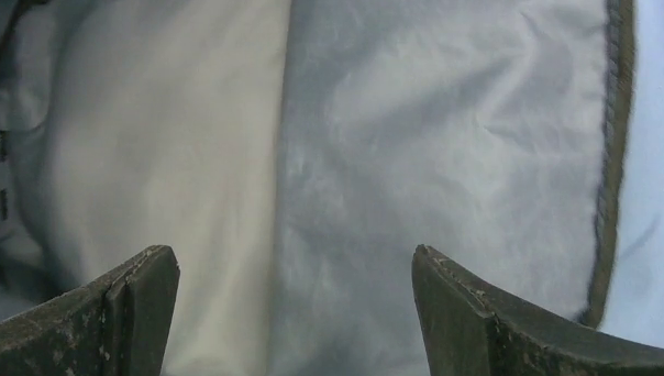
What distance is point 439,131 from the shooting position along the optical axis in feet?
0.654

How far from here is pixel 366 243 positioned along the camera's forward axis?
8.09 inches

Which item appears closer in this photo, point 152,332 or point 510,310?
point 510,310

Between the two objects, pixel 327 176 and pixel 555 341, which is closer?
pixel 555 341

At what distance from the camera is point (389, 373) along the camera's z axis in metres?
0.202

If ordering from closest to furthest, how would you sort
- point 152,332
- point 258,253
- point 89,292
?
point 89,292 → point 152,332 → point 258,253

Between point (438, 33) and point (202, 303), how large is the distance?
0.178m

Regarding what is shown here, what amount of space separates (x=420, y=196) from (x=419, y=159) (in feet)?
0.050

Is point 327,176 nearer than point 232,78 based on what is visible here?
Yes

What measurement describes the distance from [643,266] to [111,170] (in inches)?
10.36

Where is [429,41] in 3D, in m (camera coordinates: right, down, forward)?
(0.039, -0.059, 0.195)

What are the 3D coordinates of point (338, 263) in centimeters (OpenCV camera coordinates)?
(0.2, 3.3, 20.7)

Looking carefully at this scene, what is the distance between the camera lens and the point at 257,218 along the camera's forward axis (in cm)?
25.4

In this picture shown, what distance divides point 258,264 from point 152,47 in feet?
0.438

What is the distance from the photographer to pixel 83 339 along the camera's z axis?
0.087 meters

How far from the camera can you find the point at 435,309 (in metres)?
0.122

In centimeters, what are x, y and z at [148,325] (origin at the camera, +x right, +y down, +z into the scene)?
(-4.7, 3.6, 12.0)

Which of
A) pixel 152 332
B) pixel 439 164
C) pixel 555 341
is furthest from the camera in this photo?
pixel 439 164

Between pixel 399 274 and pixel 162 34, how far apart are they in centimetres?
18.3

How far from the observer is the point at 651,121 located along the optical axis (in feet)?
0.695

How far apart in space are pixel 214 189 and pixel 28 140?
0.103m

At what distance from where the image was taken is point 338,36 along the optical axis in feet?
0.690

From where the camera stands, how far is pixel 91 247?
251 millimetres
